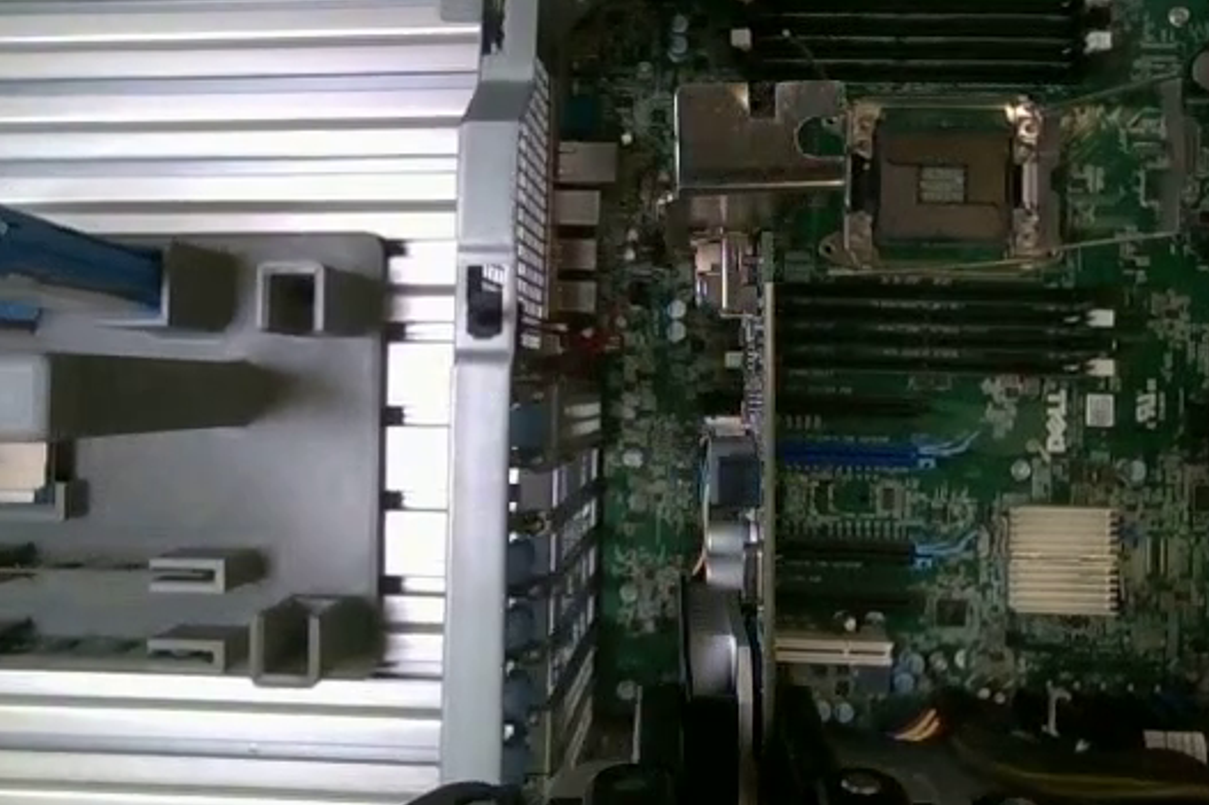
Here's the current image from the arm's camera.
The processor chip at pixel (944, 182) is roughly 2.2 inches across.
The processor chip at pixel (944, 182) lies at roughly 15.2 inches from the camera.
